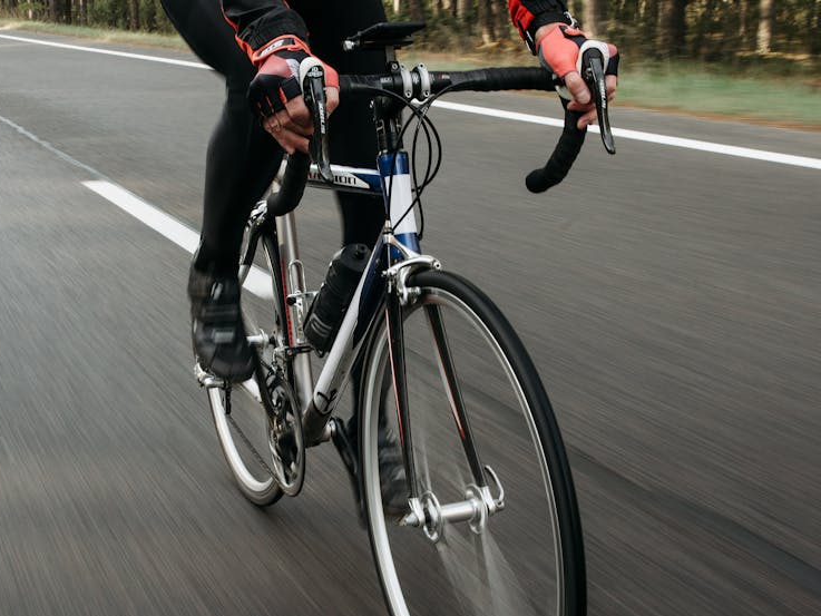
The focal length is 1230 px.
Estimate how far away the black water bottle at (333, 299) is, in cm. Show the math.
Endpoints: (359, 243), (312, 349)
True size: about 23.5 cm
Apparent size = sqrt((359 - 312)^2 + (349 - 243)^2) = 116 px
Depth = focal length * true size / apparent size = 1230 * 23.5 / 116 = 249.2 cm
